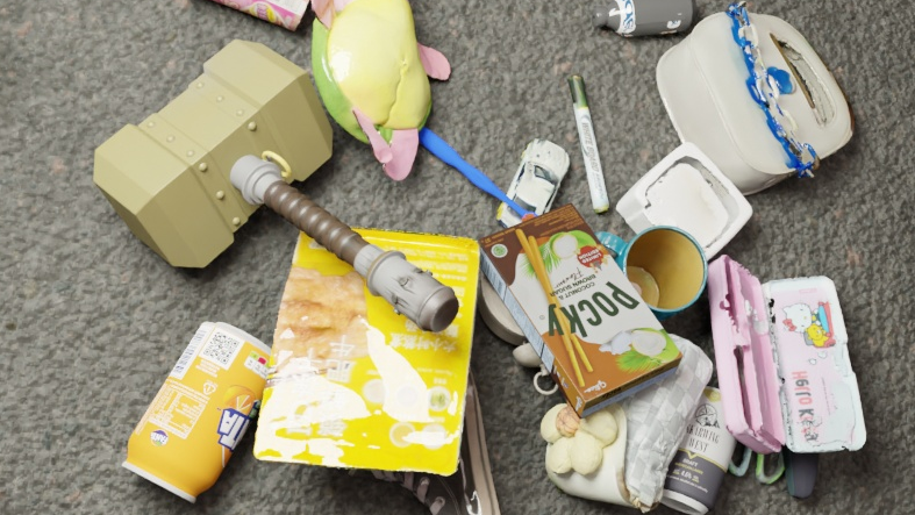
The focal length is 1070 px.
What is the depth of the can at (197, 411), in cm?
90.9
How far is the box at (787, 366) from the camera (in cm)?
103.7
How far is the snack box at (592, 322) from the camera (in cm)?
95.2
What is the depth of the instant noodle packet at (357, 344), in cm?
90.1
